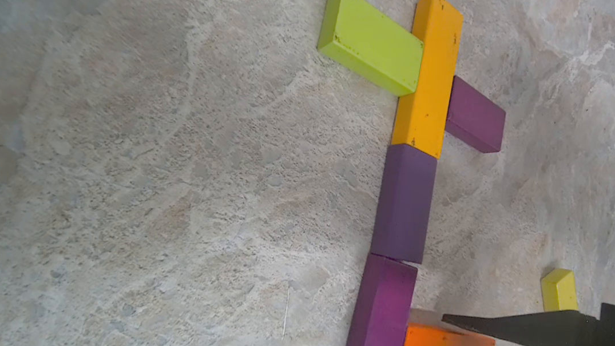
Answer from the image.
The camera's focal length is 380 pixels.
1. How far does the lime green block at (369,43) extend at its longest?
The longest measurement of the lime green block at (369,43) is around 62 mm.
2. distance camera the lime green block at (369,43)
As far as I can tell, the lime green block at (369,43) is 199 mm from the camera.
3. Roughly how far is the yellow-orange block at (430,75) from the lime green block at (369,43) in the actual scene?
As the crow flies, the yellow-orange block at (430,75) to the lime green block at (369,43) is 47 mm.
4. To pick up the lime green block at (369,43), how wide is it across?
The estimated width of the lime green block at (369,43) is 33 mm.
